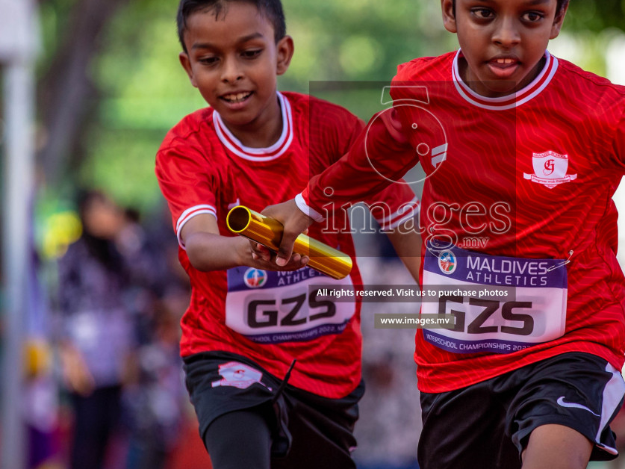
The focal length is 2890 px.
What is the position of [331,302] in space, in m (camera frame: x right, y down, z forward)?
(0.06, 0.20, 8.44)

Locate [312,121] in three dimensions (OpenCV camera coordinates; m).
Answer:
(0.00, -0.33, 8.55)

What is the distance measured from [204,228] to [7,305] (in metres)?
11.6

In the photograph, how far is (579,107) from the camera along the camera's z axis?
7.41m

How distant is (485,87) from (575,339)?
0.71 meters

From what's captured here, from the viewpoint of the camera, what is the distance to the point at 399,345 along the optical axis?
19.0 metres

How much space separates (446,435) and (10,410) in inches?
461

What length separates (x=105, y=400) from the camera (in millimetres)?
18286

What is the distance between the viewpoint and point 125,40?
206ft

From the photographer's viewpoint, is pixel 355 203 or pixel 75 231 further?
pixel 75 231

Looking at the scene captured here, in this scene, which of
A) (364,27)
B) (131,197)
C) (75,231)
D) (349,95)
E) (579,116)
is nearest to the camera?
(579,116)

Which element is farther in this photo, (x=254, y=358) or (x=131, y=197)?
(x=131, y=197)

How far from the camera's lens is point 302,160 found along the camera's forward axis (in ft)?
27.5

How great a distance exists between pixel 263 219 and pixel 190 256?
1.37ft

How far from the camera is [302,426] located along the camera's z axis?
837 cm

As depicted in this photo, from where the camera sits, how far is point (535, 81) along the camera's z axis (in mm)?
7547

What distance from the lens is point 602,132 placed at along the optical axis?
24.1 ft

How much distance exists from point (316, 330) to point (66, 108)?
17.9 metres

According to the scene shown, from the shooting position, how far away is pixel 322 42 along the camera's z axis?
64927 millimetres

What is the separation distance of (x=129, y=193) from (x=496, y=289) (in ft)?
107

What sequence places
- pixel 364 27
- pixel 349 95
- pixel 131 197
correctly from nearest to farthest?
pixel 349 95 < pixel 131 197 < pixel 364 27

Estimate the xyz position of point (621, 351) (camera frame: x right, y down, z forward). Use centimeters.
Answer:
(82, 31, 768)

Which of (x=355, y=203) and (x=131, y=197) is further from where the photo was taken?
(x=131, y=197)
